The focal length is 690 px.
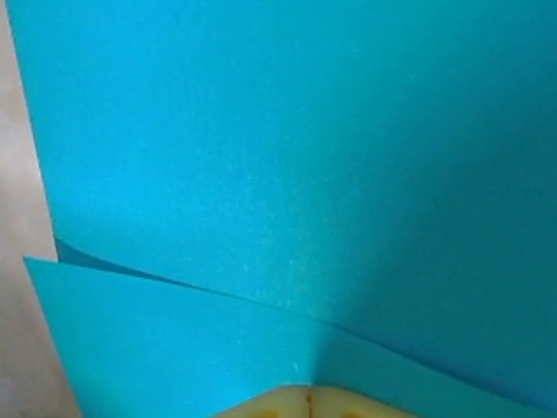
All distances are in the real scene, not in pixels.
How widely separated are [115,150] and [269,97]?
0.037 m

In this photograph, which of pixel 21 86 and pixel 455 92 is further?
pixel 21 86

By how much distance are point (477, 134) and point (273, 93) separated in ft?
0.088

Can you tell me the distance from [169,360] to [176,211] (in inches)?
1.13

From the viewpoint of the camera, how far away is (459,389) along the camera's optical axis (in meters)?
0.078

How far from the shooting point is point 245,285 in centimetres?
9.8

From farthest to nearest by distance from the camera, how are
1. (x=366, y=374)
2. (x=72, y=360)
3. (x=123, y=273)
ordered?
(x=72, y=360)
(x=123, y=273)
(x=366, y=374)

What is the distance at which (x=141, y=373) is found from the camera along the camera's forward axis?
0.126 m

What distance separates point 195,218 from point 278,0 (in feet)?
0.119

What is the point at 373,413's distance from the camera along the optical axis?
0.083m

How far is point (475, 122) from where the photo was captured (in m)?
0.066

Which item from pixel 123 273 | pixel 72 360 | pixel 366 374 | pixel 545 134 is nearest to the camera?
pixel 545 134

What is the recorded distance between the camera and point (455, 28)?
64mm

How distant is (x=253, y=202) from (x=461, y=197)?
3.1 cm

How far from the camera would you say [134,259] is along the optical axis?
116mm

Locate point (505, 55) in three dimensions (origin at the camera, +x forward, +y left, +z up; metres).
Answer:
(0.062, -0.021, 0.014)

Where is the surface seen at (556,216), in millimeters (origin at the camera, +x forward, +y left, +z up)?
(64, -26, -1)

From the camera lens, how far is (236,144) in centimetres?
9.0

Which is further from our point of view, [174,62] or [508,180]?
[174,62]

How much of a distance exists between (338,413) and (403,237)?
0.023m

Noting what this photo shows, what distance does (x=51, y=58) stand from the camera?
0.378 feet

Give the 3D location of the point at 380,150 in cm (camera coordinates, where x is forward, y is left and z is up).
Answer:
(7.5, -1.1, 0.6)

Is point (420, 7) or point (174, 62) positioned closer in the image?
point (420, 7)
